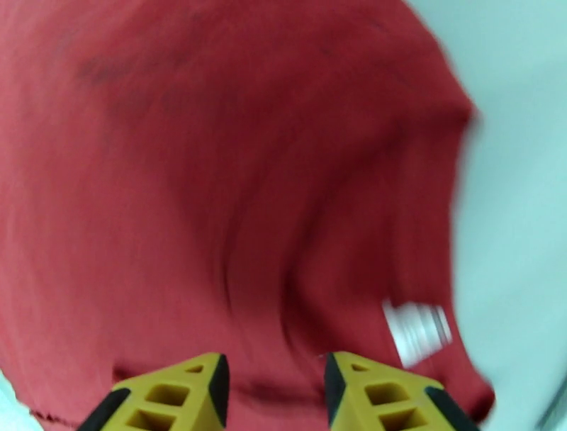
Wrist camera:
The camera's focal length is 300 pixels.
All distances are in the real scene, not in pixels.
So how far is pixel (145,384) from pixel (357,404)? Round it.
around 5 cm

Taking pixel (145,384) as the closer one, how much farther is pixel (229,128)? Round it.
around 3 cm

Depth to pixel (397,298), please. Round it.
around 10 cm

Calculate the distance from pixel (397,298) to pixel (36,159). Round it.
around 19 cm

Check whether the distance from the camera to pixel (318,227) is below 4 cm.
no

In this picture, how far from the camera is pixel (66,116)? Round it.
around 11 cm

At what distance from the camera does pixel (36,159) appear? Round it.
around 12 cm

